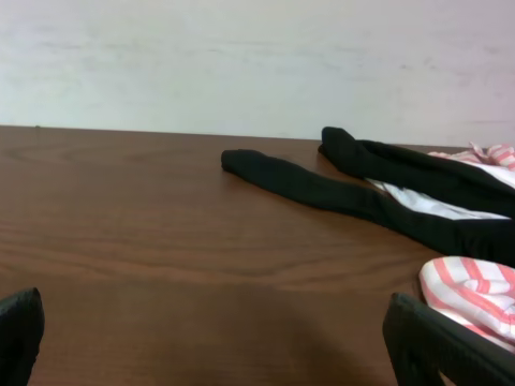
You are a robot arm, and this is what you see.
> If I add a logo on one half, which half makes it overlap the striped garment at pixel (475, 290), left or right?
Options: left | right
right
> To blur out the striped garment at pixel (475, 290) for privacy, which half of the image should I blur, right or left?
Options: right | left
right
